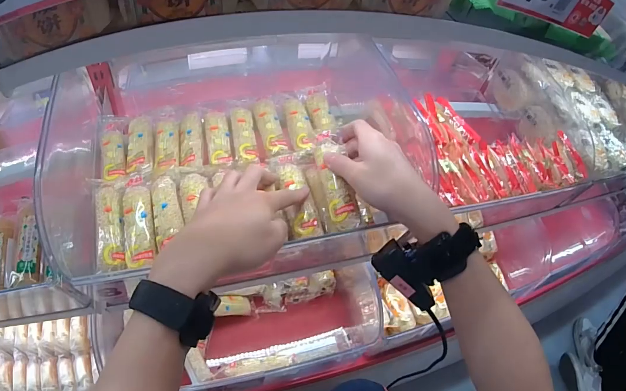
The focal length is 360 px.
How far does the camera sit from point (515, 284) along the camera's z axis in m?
0.612

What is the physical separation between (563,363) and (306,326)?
891mm

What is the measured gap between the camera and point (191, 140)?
405 mm

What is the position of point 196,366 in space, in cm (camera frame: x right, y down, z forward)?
(-14.8, 22.2, 41.4)

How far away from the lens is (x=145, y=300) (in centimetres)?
20.0

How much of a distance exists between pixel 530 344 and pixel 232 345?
40.2 centimetres

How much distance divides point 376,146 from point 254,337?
0.349m

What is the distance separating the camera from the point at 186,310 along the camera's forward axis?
0.194 m

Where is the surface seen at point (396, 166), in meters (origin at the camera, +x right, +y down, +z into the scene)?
(0.072, -0.026, 0.307)

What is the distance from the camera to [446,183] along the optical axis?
36.4cm

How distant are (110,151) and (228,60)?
0.675 m

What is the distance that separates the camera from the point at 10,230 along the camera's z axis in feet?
0.973

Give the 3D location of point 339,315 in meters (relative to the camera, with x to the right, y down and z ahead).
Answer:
(0.046, 0.193, 0.563)

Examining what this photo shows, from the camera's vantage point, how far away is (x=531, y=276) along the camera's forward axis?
62.9 cm

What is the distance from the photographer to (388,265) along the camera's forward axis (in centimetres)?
31.8

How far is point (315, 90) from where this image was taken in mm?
492
